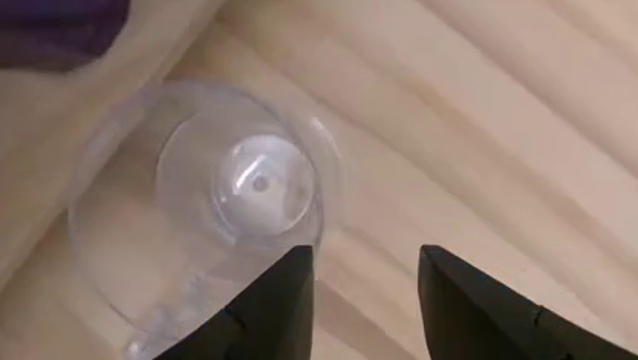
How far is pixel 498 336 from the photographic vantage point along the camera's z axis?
0.07m

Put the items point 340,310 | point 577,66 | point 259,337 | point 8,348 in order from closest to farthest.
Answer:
point 259,337 → point 577,66 → point 340,310 → point 8,348

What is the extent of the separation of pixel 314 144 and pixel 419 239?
0.06 metres

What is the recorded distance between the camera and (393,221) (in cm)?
21.2

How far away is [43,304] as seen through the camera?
0.24 meters

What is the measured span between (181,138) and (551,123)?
0.16 m

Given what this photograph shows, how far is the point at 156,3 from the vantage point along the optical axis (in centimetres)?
17.4

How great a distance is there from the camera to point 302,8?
0.21m

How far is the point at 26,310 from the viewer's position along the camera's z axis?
0.799 feet

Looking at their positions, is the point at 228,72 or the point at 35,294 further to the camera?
the point at 35,294

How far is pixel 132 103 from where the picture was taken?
19.0 cm

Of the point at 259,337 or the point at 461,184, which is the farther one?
the point at 461,184

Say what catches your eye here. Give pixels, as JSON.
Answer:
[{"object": "glass", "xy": [216, 213]}]

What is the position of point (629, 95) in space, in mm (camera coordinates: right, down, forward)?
(124, -33, 193)

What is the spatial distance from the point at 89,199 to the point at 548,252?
0.675 feet

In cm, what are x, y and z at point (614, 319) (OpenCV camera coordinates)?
(12.3, 5.8, 20.3)

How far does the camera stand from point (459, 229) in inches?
8.20
